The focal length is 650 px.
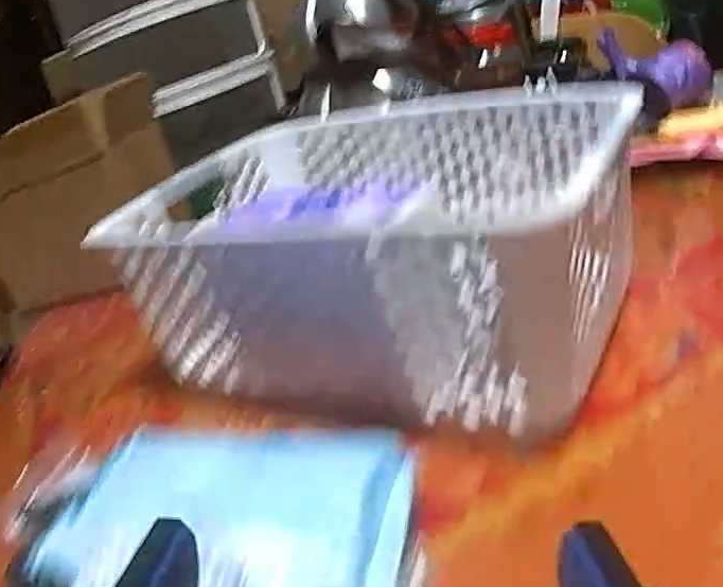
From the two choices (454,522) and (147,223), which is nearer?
(454,522)

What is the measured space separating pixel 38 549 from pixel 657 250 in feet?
1.39

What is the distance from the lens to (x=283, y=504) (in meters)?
0.23

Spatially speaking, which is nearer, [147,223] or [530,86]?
[147,223]

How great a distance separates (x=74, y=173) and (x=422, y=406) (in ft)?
1.47

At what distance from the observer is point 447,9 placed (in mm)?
650

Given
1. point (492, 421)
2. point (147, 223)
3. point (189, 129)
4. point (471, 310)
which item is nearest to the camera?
point (471, 310)

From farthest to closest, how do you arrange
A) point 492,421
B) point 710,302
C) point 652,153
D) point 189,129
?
point 189,129
point 652,153
point 710,302
point 492,421

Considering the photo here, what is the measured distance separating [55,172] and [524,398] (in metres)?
0.51

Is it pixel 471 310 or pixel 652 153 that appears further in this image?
pixel 652 153

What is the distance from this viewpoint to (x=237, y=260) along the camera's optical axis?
31.1 centimetres

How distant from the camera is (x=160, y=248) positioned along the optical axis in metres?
0.34

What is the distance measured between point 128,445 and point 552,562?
0.656 feet

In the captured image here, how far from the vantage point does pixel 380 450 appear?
0.846ft

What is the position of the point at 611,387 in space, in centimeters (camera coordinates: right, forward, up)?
(12.9, 31.8, -4.7)

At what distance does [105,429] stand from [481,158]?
1.045 feet

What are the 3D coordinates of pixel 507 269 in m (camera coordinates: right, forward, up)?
(0.055, 0.243, 0.009)

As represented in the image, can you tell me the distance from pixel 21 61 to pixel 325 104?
1025 mm

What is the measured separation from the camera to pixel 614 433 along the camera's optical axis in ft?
0.95

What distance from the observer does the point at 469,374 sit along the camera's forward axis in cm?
28.6

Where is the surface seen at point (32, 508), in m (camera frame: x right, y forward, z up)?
(-0.179, 0.306, -0.112)

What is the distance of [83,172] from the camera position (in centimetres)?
58.5

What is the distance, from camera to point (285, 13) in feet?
3.45
